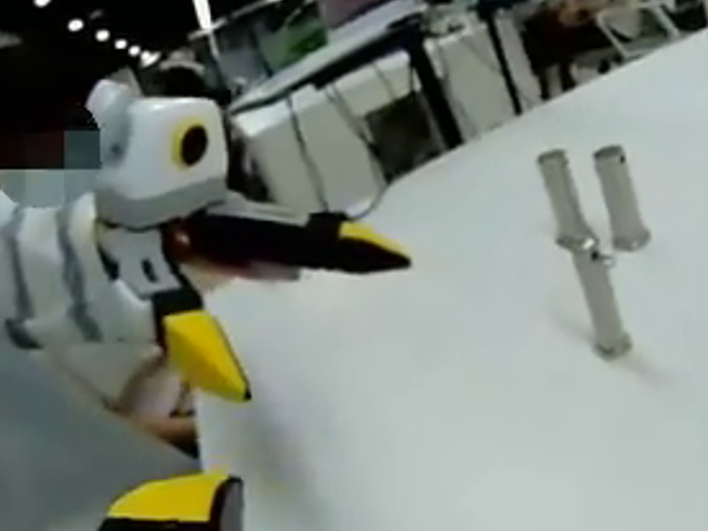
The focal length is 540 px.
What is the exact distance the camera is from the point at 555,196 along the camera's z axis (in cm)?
32.9

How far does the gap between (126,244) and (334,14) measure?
789 millimetres

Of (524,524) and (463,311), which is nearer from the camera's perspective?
(524,524)

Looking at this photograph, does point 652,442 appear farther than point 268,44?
No

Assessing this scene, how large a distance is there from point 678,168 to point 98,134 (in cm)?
40.1

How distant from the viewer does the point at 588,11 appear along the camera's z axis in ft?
6.698

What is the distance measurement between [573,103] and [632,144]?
0.691 ft

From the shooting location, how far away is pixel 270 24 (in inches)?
199.60

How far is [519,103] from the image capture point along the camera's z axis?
6.532ft

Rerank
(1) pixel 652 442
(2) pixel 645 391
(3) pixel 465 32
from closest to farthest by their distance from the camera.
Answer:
(1) pixel 652 442 → (2) pixel 645 391 → (3) pixel 465 32

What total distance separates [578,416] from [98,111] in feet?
0.933

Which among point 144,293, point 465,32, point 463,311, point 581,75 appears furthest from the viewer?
point 581,75

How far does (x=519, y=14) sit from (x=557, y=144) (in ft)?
6.770

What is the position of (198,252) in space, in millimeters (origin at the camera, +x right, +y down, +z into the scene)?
(-98, -7, 333)

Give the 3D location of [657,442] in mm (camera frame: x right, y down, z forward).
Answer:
(116, 73, 184)

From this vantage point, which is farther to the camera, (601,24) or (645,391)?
(601,24)

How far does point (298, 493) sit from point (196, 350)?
0.340ft

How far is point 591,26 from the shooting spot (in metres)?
2.096

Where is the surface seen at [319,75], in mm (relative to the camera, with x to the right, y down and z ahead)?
(-53, -234, 658)

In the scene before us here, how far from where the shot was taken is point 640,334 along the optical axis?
0.791 feet

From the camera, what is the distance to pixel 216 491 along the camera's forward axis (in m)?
0.146

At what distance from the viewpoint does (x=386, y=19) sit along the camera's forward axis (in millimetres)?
746

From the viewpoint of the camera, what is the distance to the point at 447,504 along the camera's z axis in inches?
8.48
